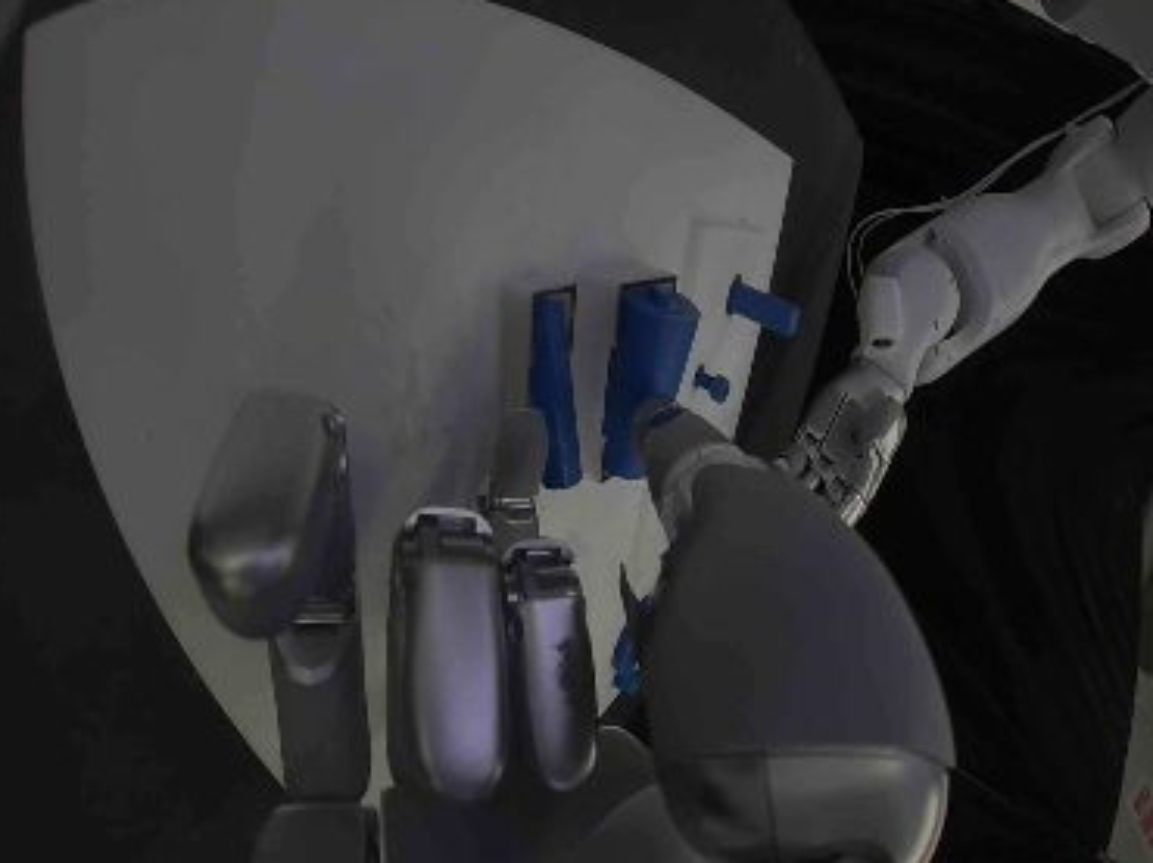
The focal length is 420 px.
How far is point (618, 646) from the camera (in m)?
0.32
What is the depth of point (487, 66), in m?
0.09
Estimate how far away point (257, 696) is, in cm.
9.8
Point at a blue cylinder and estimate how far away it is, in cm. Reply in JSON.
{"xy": [659, 328], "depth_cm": 14.2}
